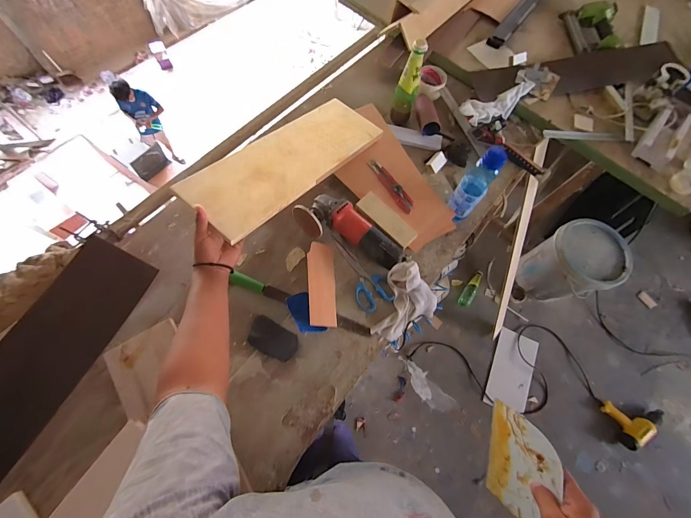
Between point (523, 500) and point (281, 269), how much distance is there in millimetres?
580

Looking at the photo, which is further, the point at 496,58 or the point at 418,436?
the point at 418,436

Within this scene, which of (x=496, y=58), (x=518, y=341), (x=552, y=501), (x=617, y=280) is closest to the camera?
(x=552, y=501)

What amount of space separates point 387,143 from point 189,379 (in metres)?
0.663

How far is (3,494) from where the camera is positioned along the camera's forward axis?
523 mm

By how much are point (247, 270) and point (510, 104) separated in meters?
0.857

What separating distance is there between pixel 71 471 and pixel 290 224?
0.617m

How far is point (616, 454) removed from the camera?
4.566 feet

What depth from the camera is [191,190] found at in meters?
0.555

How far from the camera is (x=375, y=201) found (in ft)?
2.292

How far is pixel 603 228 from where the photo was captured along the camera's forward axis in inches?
52.15

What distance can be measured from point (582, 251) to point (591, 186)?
404mm

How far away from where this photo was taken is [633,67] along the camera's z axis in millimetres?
922

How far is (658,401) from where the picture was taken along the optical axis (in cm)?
148.6

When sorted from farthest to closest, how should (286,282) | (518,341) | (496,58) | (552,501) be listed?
(518,341) → (496,58) → (286,282) → (552,501)

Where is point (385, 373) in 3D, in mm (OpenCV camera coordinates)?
(184, 525, 1413)

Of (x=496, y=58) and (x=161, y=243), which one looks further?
(x=496, y=58)

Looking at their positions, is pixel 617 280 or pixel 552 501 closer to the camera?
pixel 552 501

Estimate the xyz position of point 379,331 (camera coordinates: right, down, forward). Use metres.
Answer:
(0.072, 0.155, 0.658)

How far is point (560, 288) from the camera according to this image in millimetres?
1358

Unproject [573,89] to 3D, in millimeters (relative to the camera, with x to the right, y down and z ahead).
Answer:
(685, -511, 926)

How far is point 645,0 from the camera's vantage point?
1.139 m

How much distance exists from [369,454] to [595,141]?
1.370m
